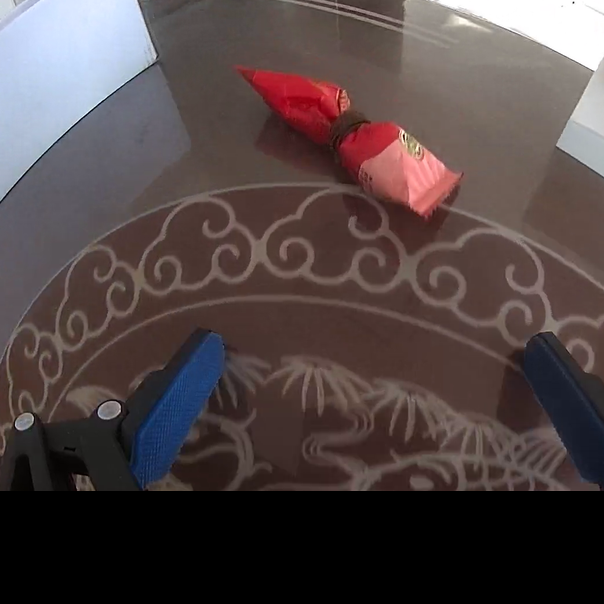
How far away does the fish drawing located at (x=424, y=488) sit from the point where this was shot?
3.4 in
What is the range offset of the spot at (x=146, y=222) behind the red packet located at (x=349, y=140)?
0.8 in
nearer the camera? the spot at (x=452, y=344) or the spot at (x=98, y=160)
the spot at (x=452, y=344)
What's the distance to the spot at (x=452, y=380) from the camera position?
4.0 in
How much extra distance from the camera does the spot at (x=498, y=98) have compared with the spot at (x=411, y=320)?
2.0 in
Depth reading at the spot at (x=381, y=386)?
4.2 in
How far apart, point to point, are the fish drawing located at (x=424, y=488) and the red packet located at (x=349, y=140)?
5.0 in
